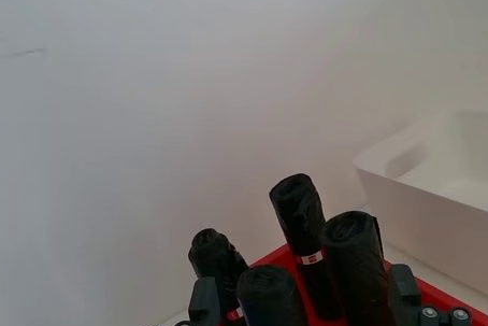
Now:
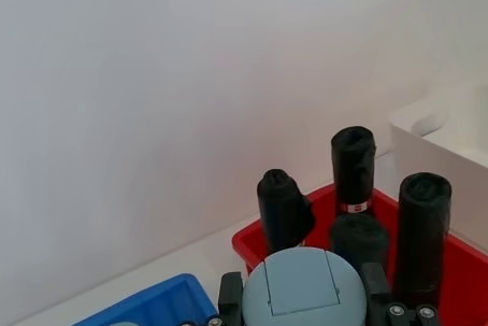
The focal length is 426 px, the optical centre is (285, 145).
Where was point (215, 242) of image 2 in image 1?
hidden
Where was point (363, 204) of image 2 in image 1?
[318, 254]
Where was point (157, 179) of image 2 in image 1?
[123, 254]
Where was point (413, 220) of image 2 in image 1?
[336, 263]
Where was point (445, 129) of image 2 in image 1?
[426, 163]
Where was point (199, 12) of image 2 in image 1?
[139, 90]
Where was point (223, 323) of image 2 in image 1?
on the gripper
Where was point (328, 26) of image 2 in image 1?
[278, 81]
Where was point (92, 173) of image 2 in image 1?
[55, 256]
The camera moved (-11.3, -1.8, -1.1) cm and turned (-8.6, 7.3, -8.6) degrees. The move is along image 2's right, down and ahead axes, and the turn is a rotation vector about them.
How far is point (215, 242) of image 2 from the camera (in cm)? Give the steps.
Same point in image 1: hidden, so can't triangulate
Estimated depth ≈ 54.3 cm
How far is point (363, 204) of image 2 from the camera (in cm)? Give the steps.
Same point in image 1: (318, 254)
Lens distortion: small
Without the rotation = (318, 254) rotated by (8.6, -7.3, 8.6) degrees = (252, 188)
Parallax in x = 252 − 363 = -111 px
Pixels from centre = 252 − 285 = -33 px
Depth = (focal length × move right − pixels from centre × move ahead) ÷ parallax = (426 × (-11.3) − (-33) × (-1.1)) ÷ (-111) = (-4813.8 − 36.3) ÷ (-111) = -4850.1 ÷ (-111) = 43.7 cm
